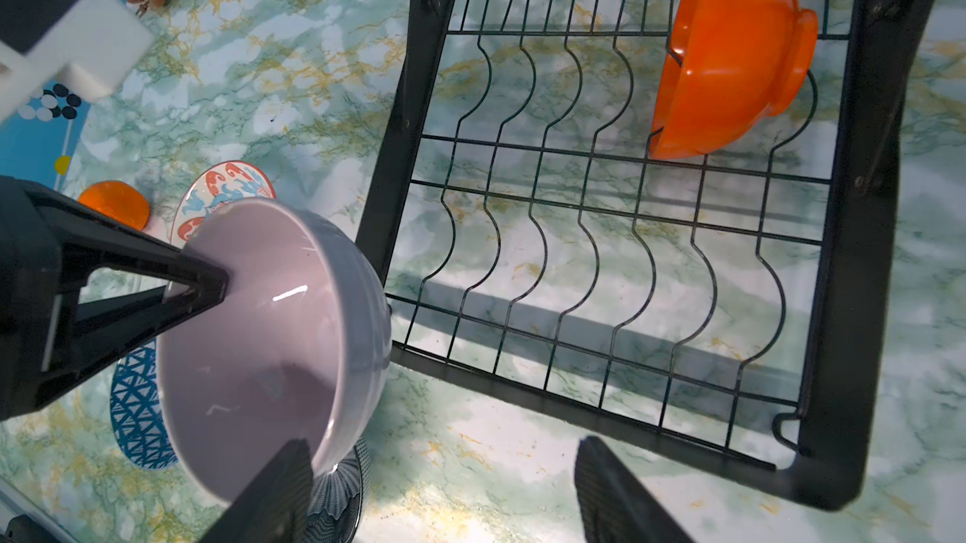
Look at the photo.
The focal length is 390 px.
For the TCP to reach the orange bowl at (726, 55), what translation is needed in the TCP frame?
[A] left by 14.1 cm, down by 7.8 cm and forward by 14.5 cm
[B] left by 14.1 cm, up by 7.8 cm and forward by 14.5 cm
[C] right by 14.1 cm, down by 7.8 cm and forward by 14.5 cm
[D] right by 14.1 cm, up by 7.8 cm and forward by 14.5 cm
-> D
